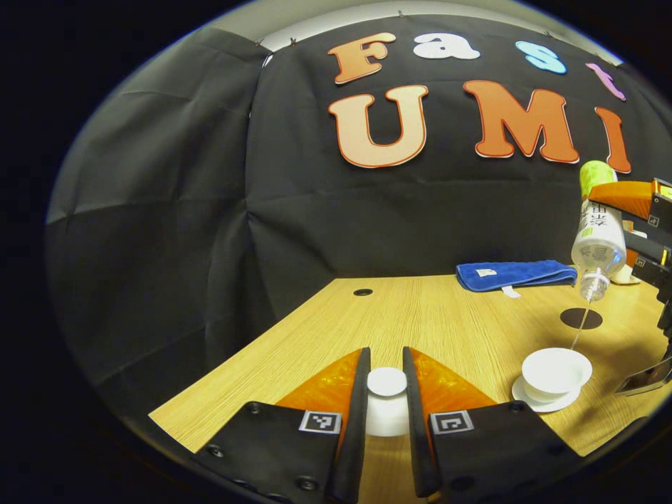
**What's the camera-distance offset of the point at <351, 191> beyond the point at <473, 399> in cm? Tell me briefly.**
The front-to-back separation from the point at <473, 399> back to the point at <351, 191> is 62.3 centimeters.

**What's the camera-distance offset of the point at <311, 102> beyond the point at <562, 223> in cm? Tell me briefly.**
The front-to-back separation from the point at <562, 223> back to the point at <311, 102> is 23.0 centimeters.

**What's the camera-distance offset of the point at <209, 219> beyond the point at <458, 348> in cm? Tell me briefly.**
The front-to-back separation from the point at <458, 348> back to the point at <209, 219> is 28.6 centimeters.

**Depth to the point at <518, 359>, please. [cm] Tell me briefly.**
Along the camera's viewing axis, the point at <518, 359> is 21.5 centimeters out.

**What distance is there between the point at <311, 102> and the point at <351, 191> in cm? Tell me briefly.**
The Euclidean distance from the point at <311, 102> to the point at <351, 191> measures 42.9 centimeters.

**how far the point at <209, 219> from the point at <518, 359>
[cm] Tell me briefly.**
From the point at <209, 219> to the point at <518, 359> it is 78.1 centimeters.

